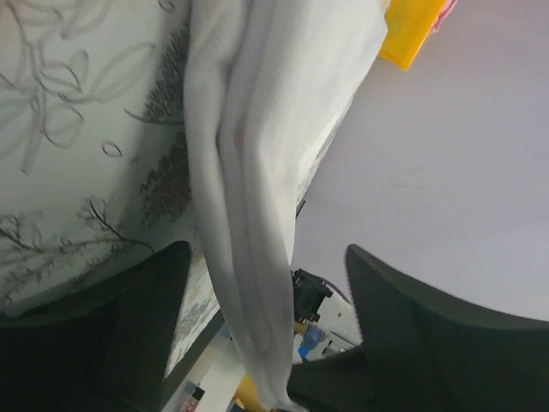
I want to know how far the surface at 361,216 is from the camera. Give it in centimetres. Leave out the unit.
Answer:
84.2
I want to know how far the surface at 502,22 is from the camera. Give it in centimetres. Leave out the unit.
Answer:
61.0
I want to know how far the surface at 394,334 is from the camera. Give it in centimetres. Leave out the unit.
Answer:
9.0
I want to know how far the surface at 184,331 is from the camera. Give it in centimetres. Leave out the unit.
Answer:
31.2
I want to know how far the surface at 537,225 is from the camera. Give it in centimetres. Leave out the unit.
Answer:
70.6
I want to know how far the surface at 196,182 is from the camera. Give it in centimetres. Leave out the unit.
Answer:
10.4
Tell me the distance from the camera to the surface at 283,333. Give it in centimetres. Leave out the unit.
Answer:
12.1
